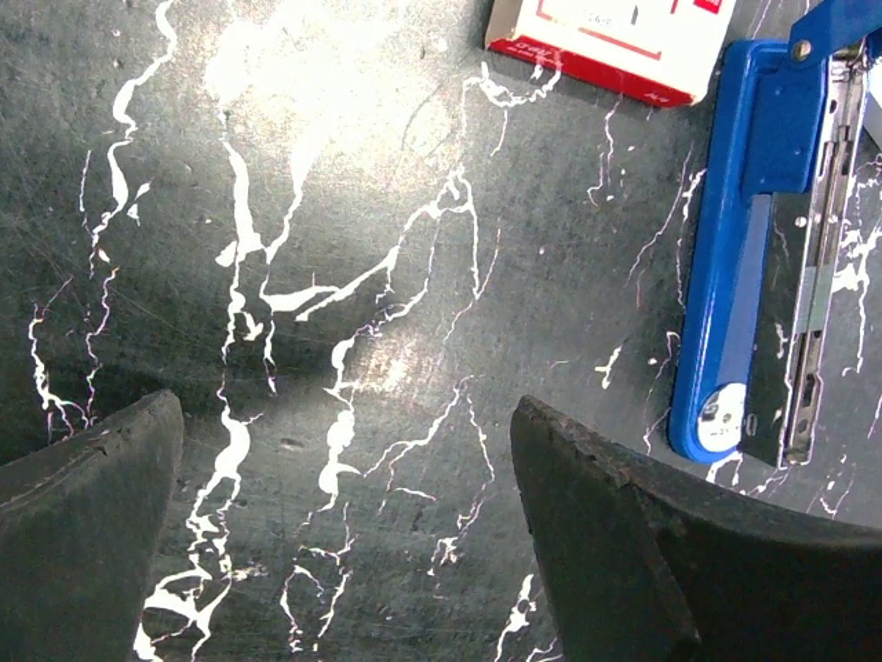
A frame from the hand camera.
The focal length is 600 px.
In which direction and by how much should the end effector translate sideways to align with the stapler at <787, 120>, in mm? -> 136 mm right
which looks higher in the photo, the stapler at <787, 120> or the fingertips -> The stapler at <787, 120>
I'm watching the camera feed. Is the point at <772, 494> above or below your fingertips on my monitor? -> Below
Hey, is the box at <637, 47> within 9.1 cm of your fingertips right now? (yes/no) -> No
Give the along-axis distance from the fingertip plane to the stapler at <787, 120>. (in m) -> 0.085 m
